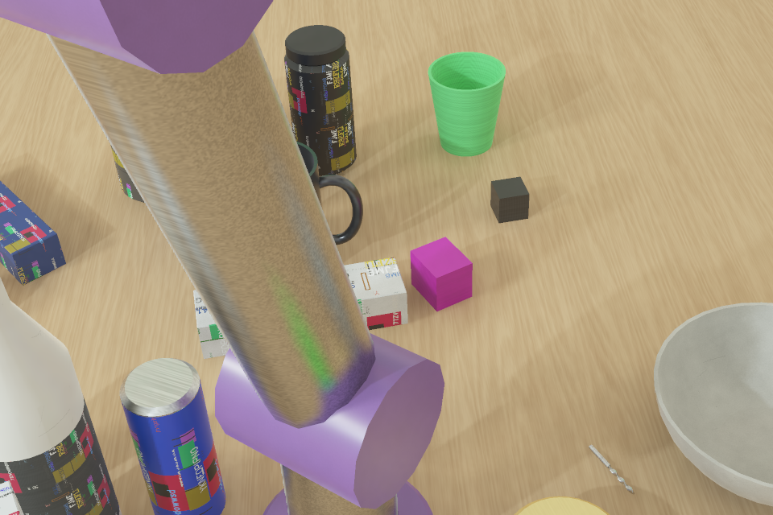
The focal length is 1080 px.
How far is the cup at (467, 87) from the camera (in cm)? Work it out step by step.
Physical size ≈ 11.0 cm
Edges: (467, 51), (467, 156)
Size in the image = 156 - 51 = 105 px
Distance from the camera = focal length · physical size / size in the image = 1080 · 11.0 / 105 = 113.1 cm
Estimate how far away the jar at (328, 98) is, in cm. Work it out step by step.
Physical size ≈ 6.2 cm
Edges: (289, 102), (352, 97)
Size in the image = √((352 - 289)² + (102 - 97)²) = 63 px
Distance from the camera = focal length · physical size / size in the image = 1080 · 6.2 / 63 = 106.3 cm
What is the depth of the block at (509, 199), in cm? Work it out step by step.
Physical size ≈ 4.1 cm
Edges: (506, 178), (513, 220)
Size in the image = √((513 - 506)² + (220 - 178)²) = 43 px
Distance from the camera = focal length · physical size / size in the image = 1080 · 4.1 / 43 = 103.0 cm
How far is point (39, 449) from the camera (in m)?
0.647
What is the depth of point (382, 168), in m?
1.122
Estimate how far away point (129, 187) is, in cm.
108.1
